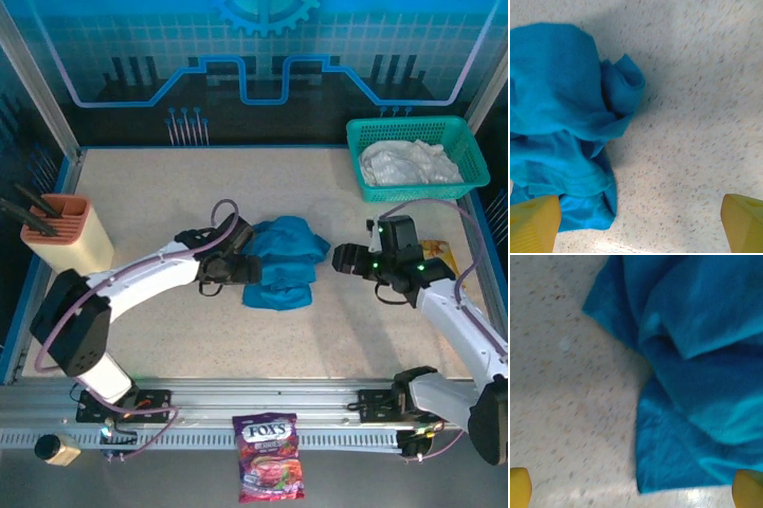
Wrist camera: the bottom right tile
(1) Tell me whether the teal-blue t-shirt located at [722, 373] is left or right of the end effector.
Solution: Right
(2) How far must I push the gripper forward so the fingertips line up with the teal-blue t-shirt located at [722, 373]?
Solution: Approximately 48 millimeters
